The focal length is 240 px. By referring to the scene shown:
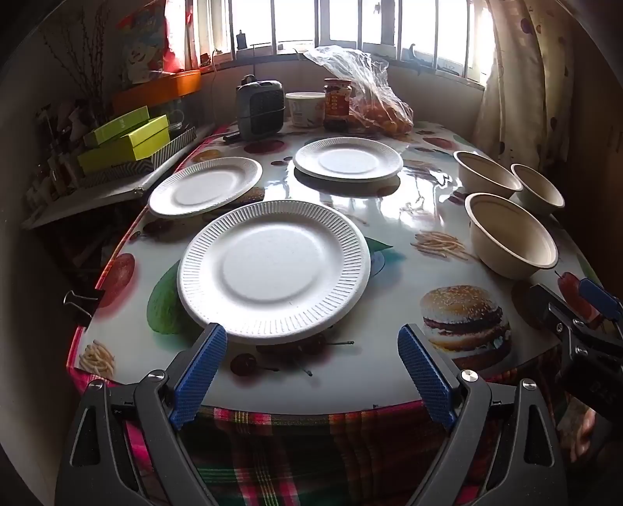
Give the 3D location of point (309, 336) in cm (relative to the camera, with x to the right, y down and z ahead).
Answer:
(0.0, 5.1, 15.7)

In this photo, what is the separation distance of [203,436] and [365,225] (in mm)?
252

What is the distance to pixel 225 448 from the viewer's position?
0.418 ft

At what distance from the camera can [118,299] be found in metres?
0.19

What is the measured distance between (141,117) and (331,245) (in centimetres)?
55.2

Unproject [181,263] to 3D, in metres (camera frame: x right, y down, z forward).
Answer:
(-0.120, 0.002, 0.202)

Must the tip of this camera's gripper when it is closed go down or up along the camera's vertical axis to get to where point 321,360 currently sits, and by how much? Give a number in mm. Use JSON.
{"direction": "down", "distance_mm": 33}

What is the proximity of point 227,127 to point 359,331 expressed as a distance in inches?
27.05

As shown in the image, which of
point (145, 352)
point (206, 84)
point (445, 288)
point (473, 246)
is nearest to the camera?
point (145, 352)

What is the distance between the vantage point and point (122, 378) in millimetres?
134

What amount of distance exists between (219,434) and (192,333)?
0.08 m

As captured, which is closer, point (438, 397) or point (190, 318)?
point (438, 397)

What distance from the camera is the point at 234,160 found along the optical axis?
0.36m

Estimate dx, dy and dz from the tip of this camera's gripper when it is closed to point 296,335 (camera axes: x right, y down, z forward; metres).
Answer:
(-0.008, 0.015, 0.025)

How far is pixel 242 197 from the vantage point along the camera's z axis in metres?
0.30

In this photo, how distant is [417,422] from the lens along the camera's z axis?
128 mm

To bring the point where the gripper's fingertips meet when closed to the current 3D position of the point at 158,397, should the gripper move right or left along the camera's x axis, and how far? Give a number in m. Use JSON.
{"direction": "left", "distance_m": 0.048}

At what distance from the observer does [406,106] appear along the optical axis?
523 mm

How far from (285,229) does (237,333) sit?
5.04 inches

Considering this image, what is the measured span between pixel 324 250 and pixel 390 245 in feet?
0.22

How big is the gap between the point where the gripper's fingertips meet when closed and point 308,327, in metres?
0.03

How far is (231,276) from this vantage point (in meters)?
0.21

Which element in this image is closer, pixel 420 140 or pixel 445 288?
pixel 445 288

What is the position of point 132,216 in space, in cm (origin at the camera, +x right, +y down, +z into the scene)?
(-62.1, -15.8, 66.2)

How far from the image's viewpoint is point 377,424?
127 mm

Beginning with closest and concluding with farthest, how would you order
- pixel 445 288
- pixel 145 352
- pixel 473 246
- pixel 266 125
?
pixel 145 352 → pixel 445 288 → pixel 473 246 → pixel 266 125

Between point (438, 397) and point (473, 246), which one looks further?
point (473, 246)
